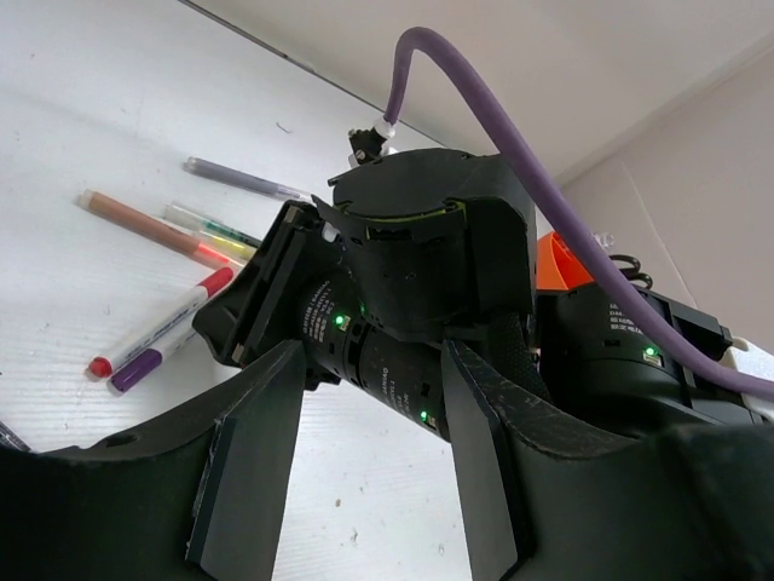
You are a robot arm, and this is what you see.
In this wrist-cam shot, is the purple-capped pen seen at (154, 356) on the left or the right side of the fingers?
Left.
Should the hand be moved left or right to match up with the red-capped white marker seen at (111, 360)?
Left.
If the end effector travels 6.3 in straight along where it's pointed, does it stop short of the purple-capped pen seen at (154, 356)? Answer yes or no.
No.
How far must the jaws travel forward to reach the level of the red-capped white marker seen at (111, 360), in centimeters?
Approximately 6.8 cm.
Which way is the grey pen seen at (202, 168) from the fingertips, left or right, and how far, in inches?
6.0 in to the left.
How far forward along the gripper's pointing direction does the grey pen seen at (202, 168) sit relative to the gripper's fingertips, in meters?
Approximately 0.252 m.
